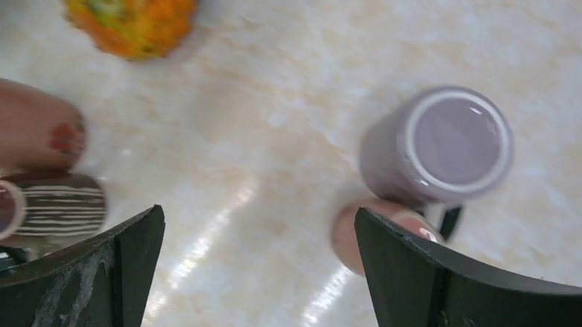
Query: left or right for the pineapple at (135, 21)
Tell me briefly.
Result: Left!
Query: Is the mug at (20, 134) found on the right side of the jaws from the camera's view?
Result: No
Query: Find the distance between the pineapple at (135, 21) and the camera. In m, please. Tell me briefly.
Result: Looks like 0.238 m.
Query: Camera distance of the mug at (20, 134) in m? Tell me briefly.
Result: 0.242 m, roughly.
